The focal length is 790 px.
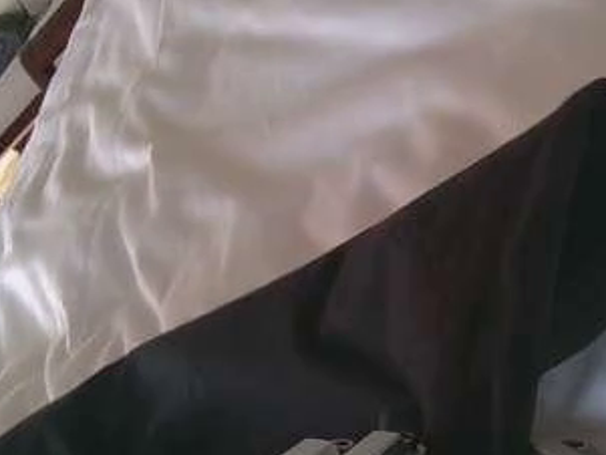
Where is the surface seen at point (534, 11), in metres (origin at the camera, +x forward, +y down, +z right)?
(0.326, -0.092, 0.098)

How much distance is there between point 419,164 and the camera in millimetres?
328

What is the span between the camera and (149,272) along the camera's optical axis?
19.19 inches

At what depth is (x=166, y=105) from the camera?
610mm

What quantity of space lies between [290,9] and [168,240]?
17.0 centimetres

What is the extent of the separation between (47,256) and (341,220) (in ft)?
1.161

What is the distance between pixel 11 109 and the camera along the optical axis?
11.570ft

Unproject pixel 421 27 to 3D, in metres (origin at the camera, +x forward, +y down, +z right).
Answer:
(0.392, -0.100, 0.060)

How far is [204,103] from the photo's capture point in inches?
22.04

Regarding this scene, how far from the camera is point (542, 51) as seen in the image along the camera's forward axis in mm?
307

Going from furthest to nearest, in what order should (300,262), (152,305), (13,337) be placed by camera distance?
(13,337) > (152,305) > (300,262)

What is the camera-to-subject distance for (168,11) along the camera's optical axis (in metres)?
0.751

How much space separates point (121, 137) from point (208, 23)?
4.45 inches

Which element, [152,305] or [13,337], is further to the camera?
[13,337]

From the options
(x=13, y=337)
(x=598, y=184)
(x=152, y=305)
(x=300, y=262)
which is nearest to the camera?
(x=598, y=184)

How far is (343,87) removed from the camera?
422 millimetres

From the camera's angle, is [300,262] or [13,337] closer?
[300,262]

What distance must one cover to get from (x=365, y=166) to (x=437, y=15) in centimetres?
8.8

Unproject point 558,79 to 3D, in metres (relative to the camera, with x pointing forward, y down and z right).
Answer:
(0.289, -0.056, 0.096)

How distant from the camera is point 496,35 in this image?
1.111 ft

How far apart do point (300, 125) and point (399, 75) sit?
0.074 metres

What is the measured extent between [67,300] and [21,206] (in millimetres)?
264
